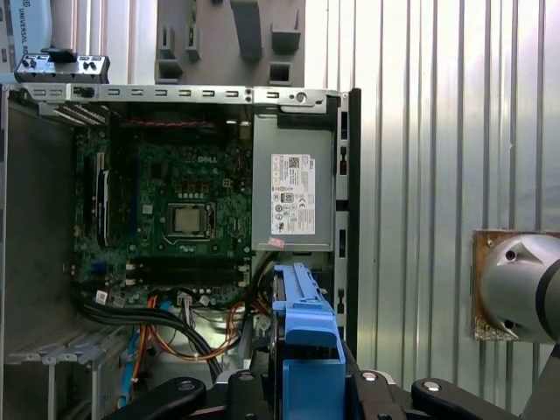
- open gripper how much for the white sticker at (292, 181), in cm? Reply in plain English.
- The real-world width of the white sticker at (292, 181) is close to 4.1 centimeters.
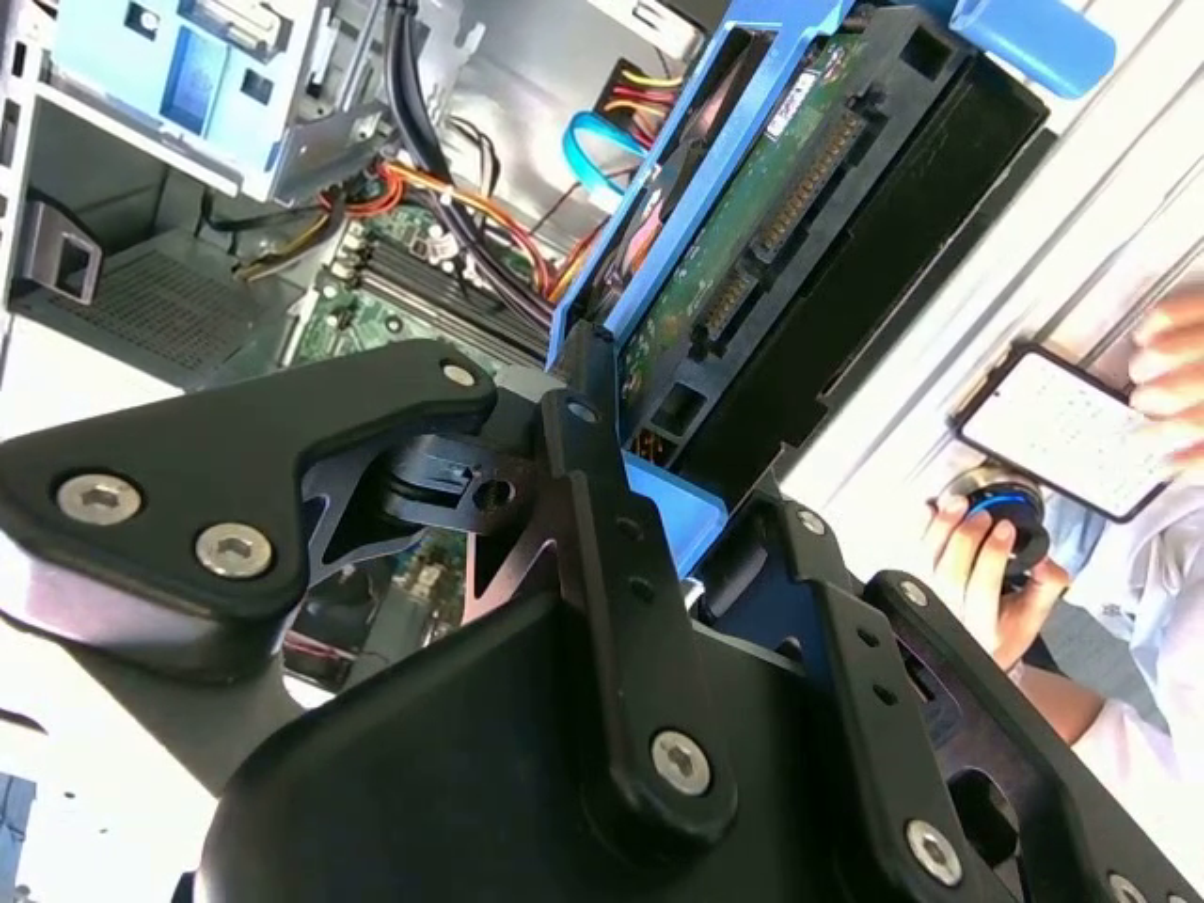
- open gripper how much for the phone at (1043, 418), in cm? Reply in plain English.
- The real-world width of the phone at (1043, 418) is close to 7.9 centimeters.
